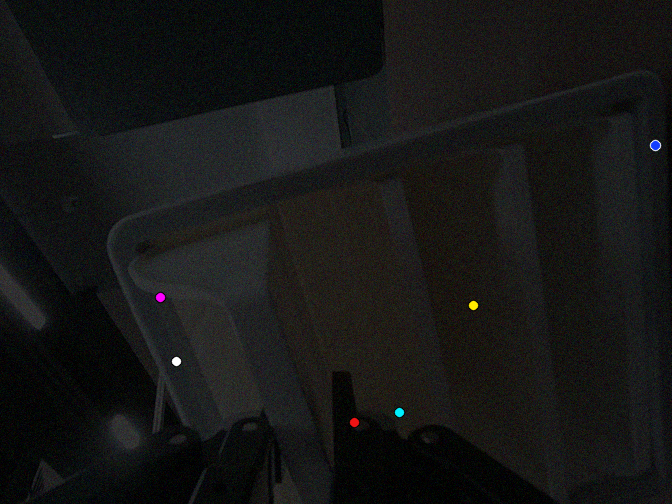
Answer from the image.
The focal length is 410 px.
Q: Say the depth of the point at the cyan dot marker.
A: 12.9 inches.
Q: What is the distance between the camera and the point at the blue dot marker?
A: It's about 8.7 inches away.
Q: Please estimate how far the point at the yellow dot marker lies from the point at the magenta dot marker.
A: 8.6 inches or so.
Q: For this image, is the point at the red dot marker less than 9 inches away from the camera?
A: Yep.
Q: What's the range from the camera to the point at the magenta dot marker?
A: Somewhere near 7.5 inches.
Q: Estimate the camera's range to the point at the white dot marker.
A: About 7.9 inches.
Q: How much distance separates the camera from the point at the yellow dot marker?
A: Maybe 12.0 inches.
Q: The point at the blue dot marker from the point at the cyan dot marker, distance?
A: Roughly 9.8 inches.
